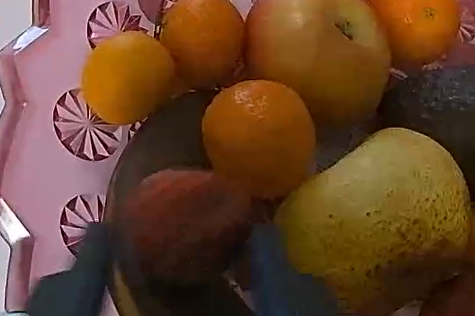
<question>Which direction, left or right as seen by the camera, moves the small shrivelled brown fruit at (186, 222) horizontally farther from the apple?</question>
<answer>left</answer>
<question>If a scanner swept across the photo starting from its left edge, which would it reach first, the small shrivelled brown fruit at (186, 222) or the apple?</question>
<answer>the small shrivelled brown fruit</answer>
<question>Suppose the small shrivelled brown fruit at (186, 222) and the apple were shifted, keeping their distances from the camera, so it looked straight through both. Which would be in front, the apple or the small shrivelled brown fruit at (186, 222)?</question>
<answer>the small shrivelled brown fruit</answer>
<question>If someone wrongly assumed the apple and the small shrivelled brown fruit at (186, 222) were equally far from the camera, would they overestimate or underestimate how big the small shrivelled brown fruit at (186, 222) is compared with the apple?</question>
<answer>overestimate</answer>
